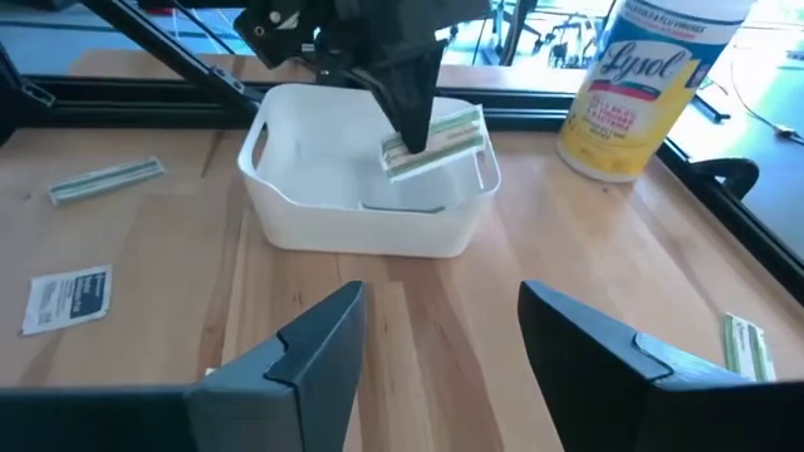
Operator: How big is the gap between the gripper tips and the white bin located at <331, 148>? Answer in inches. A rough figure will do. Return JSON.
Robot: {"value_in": 14}
